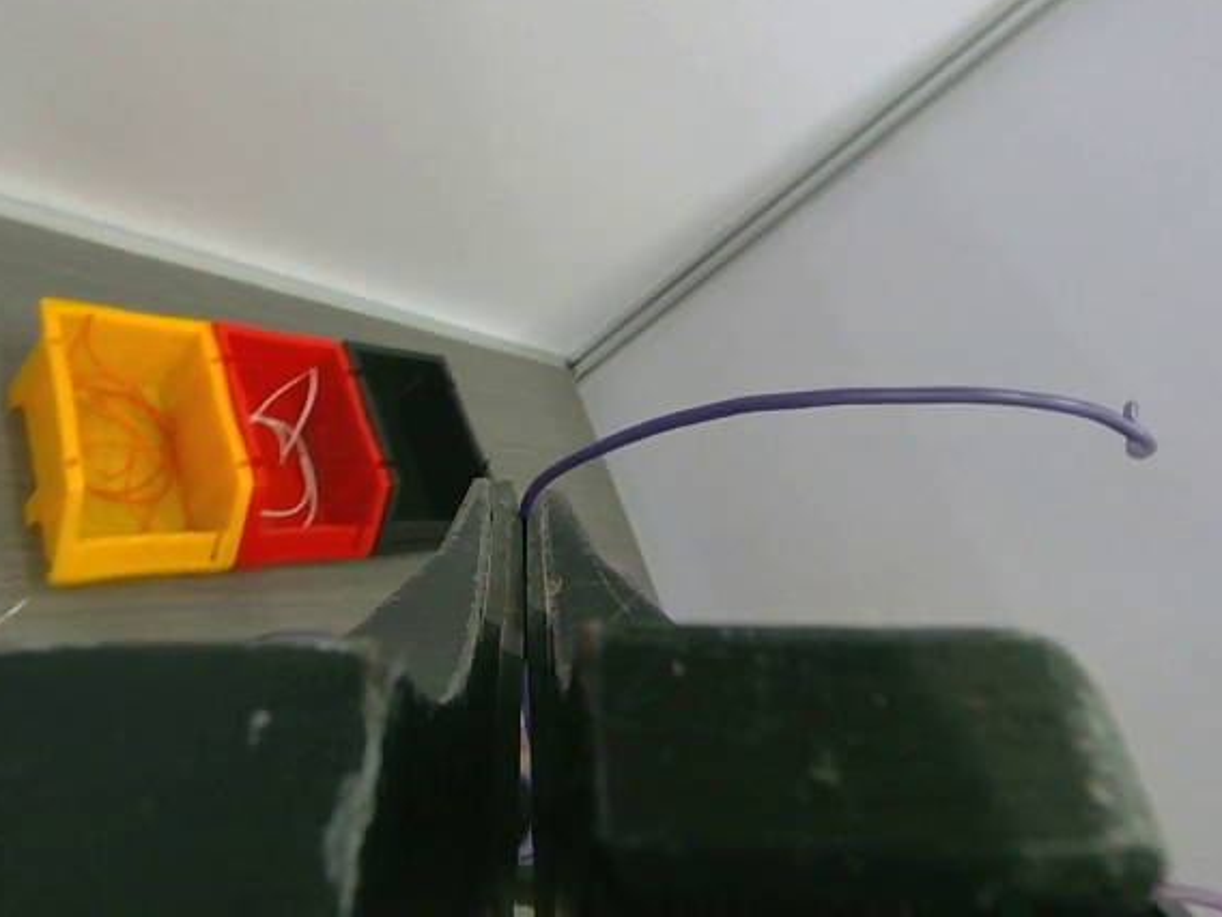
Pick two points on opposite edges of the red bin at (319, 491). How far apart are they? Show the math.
Real size ≈ 18.1 cm
Edge pixels: (295, 335), (317, 560)
Size in pixels = √((317 − 295)² + (560 − 335)²) = 226 px
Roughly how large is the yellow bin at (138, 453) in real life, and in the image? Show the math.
Real size ≈ 18.3 cm
Edge pixels: (118, 310), (142, 576)
Size in pixels = √((142 − 118)² + (576 − 310)²) = 267 px
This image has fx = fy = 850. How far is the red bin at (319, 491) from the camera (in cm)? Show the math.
Distance from the camera = focal length × real size ÷ size in pixels = 850 × 18.1 ÷ 226 = 68.1 cm
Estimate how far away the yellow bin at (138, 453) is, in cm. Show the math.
Distance from the camera = focal length × real size ÷ size in pixels = 850 × 18.3 ÷ 267 = 58.3 cm
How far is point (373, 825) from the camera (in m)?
0.034
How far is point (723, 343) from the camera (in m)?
1.033
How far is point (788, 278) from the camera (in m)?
0.987
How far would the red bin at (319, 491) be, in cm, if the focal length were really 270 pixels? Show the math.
Distance from the camera = focal length × real size ÷ size in pixels = 270 × 18.1 ÷ 226 = 21.6 cm
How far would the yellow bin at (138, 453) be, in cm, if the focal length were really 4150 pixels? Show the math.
Distance from the camera = focal length × real size ÷ size in pixels = 4150 × 18.3 ÷ 267 = 284.4 cm
